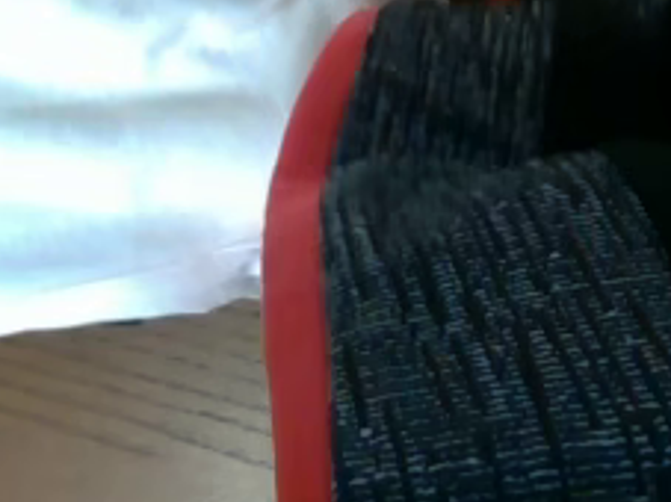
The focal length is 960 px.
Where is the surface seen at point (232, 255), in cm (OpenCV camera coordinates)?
(-2.6, 0.1, 24.2)

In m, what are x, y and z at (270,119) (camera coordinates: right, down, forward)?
(-0.015, -0.031, 0.232)

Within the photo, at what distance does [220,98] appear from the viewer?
0.228 metres

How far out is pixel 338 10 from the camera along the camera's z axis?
0.235 metres

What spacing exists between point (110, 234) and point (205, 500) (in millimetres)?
103

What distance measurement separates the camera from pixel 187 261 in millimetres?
235

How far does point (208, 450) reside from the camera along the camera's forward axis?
286 mm

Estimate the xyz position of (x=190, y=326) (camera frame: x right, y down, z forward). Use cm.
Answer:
(-4.2, 2.2, 28.3)

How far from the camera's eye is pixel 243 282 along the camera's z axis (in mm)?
254

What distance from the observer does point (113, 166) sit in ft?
0.717

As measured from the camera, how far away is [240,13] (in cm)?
22.9

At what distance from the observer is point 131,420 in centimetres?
28.6

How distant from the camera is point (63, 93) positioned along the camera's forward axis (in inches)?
8.40
